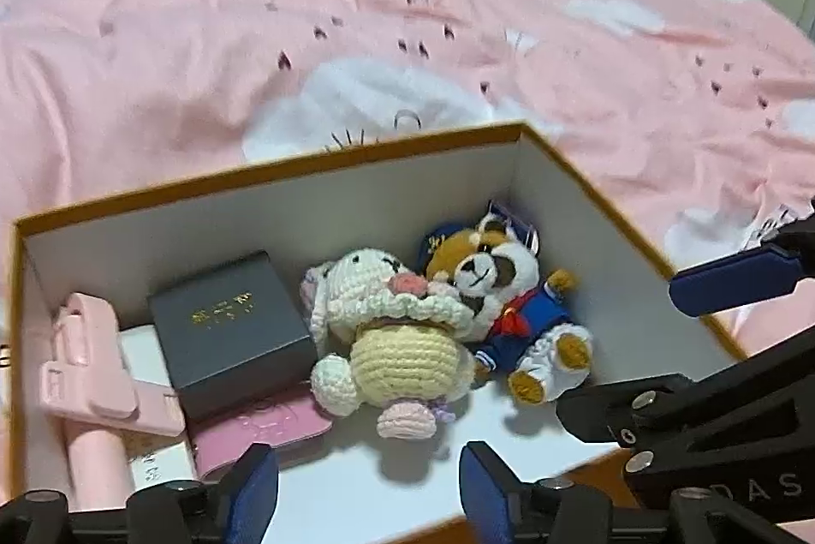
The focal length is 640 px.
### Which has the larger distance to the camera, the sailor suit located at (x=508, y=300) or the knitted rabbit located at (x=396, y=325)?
The sailor suit

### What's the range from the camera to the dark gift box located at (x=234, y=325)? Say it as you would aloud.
Thirty-two centimetres

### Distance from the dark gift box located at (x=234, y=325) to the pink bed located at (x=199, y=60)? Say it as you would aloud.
Twenty-four centimetres

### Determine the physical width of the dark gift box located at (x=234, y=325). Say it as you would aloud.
Seven centimetres

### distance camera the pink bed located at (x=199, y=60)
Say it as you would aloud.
Forty-five centimetres

